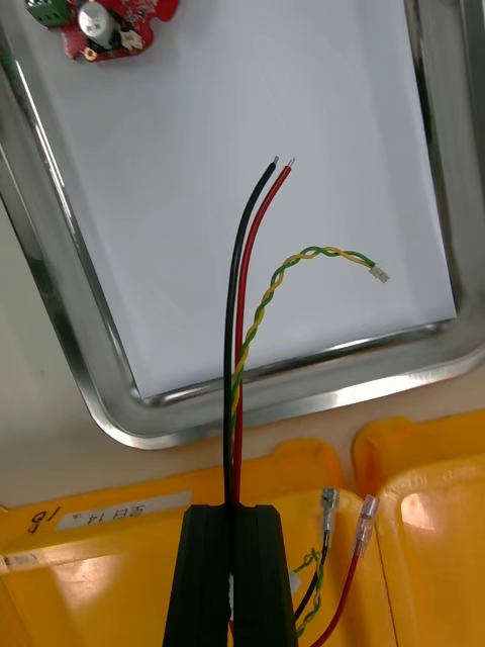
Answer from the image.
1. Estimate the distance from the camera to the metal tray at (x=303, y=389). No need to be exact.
The distance from the camera to the metal tray at (x=303, y=389) is 248 mm.
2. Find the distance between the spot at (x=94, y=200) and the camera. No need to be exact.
Relative to the camera, the spot at (x=94, y=200) sits at a depth of 240 mm.
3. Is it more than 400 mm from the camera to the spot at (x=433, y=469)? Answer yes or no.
No.
